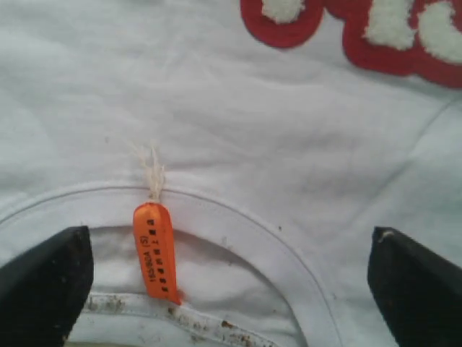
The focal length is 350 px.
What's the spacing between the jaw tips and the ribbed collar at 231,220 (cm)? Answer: Around 5 centimetres.
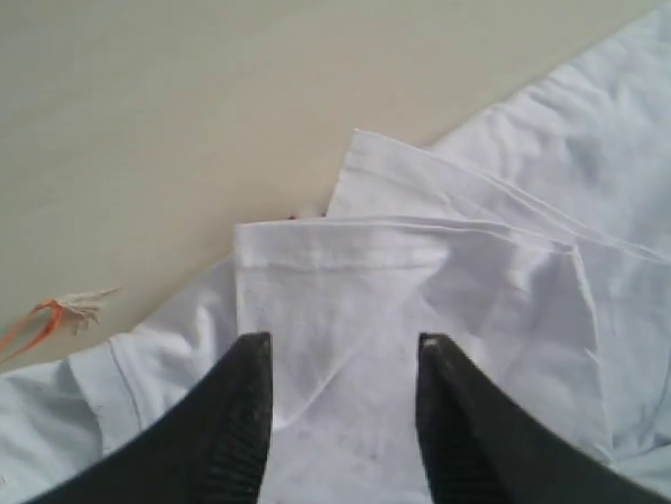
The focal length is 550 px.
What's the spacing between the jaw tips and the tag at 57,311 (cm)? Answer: Around 21 centimetres.
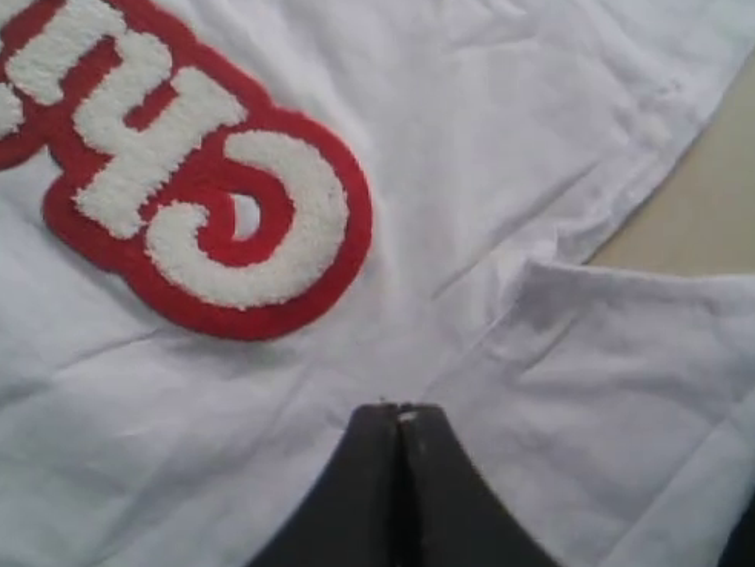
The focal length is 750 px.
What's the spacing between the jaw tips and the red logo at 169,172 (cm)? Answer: Around 18 centimetres.
